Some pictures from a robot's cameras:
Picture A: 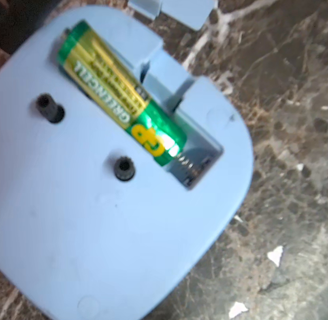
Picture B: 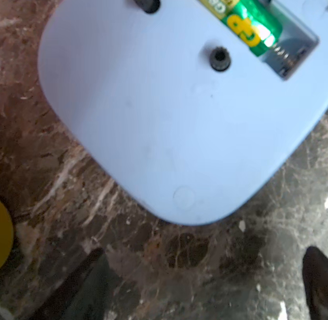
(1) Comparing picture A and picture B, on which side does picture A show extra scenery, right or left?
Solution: right
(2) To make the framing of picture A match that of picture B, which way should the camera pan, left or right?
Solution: left
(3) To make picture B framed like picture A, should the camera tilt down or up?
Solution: up
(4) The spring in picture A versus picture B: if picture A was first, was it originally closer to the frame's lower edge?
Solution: yes
